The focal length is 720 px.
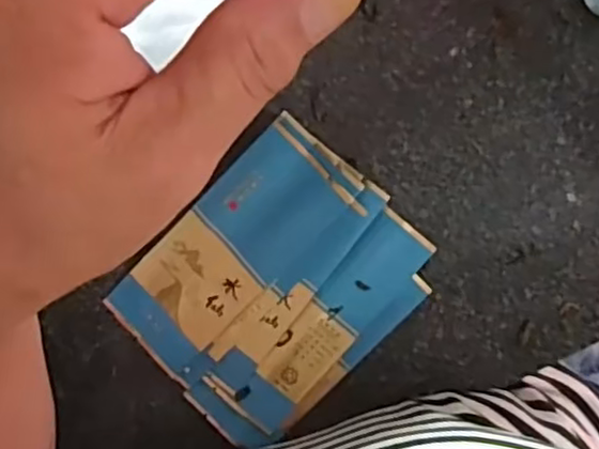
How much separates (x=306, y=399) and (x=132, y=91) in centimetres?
25.7

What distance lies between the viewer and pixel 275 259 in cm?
35.6

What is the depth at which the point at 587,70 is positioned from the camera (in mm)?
376

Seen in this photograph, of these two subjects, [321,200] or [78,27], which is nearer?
[78,27]

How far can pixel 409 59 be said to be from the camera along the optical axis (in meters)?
0.372

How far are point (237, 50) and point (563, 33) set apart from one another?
281 mm

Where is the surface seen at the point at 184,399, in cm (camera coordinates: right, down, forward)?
(-5.9, 9.0, 37.3)

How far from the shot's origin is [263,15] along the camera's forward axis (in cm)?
14.7

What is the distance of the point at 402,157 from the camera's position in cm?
37.5

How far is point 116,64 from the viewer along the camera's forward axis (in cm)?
14.2

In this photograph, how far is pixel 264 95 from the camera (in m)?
0.155

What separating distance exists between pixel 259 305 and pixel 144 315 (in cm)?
5.8

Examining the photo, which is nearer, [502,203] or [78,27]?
[78,27]

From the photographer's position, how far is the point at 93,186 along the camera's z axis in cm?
14.8

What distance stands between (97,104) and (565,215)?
300 mm

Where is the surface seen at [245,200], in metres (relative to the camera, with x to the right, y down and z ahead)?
(-0.026, -0.012, 0.350)

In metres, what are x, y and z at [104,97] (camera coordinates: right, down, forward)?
(-0.039, -0.025, 0.143)

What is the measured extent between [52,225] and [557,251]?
29.9 cm

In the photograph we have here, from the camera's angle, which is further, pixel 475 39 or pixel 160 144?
pixel 475 39

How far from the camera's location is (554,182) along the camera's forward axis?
1.242 feet
